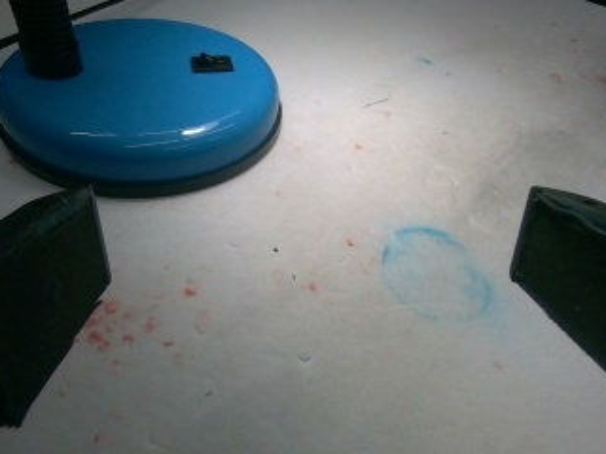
The spot at (177, 271) is at a depth of 15.6cm.
From the spot at (523, 184) to the spot at (177, 271) it is 18.5cm.
Between the spot at (76, 292) and the spot at (474, 210), the object deeper in the scene is the spot at (474, 210).
From the camera's viewpoint, the closer of the spot at (417, 294) and the spot at (347, 84) is the spot at (417, 294).
The range from the camera to the spot at (523, 184) is 22.4cm.
